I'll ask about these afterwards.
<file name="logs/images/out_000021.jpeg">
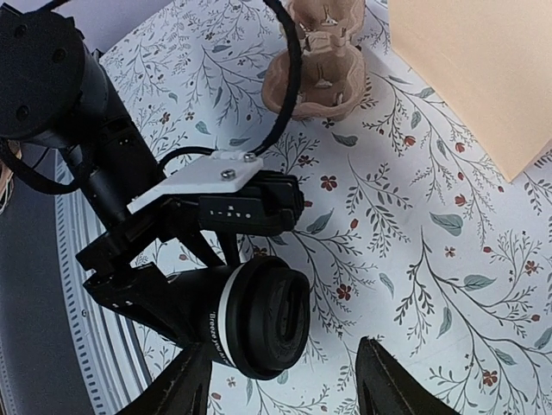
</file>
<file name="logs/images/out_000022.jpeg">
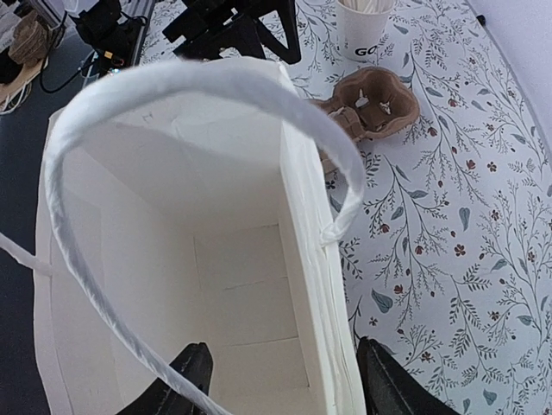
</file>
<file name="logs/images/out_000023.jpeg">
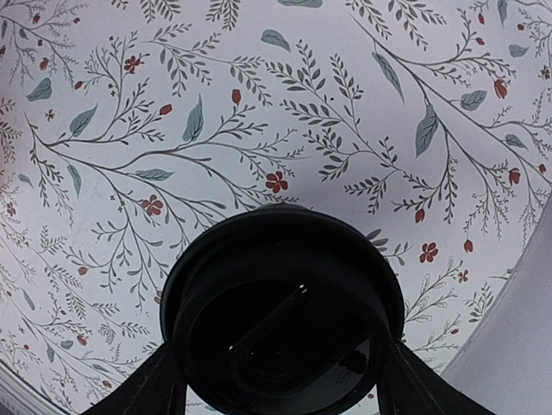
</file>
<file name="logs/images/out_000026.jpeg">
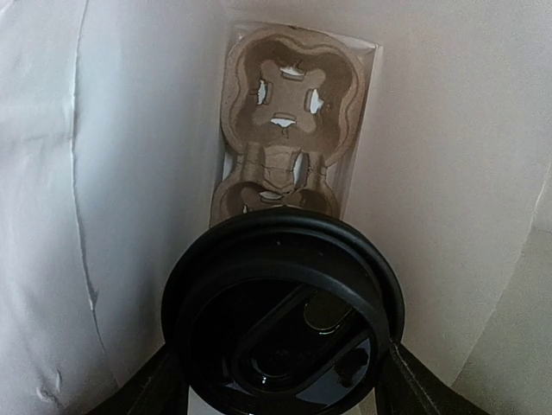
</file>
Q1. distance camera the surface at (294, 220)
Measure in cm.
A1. 8.7 cm

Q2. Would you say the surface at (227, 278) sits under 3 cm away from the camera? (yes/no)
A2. no

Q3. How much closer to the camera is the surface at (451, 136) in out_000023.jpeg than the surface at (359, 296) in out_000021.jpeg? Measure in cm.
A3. 5.5 cm

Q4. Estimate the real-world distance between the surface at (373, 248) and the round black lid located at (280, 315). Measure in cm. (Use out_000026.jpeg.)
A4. 3.6 cm

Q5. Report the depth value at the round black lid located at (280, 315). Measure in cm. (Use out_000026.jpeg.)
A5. 8.1 cm

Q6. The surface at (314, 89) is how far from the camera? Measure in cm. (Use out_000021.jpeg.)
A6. 31.8 cm

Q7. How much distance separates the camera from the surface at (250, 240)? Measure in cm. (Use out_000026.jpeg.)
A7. 8.6 cm

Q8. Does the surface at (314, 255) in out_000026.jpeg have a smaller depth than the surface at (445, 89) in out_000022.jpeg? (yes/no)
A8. yes

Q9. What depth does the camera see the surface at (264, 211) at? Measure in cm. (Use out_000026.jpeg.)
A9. 8.9 cm

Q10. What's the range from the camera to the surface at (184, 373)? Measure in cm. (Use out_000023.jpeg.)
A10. 8.7 cm

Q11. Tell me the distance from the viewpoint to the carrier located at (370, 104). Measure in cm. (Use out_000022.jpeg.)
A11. 39.3 cm

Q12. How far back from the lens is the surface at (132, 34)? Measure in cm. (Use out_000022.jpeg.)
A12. 48.8 cm

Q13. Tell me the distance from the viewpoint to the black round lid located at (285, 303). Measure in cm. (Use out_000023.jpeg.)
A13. 8.0 cm

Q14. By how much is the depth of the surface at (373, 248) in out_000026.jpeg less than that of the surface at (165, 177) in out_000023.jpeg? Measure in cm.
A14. 10.5 cm

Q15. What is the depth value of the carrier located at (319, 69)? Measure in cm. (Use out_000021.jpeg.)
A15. 30.4 cm

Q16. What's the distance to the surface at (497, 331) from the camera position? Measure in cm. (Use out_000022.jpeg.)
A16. 29.2 cm

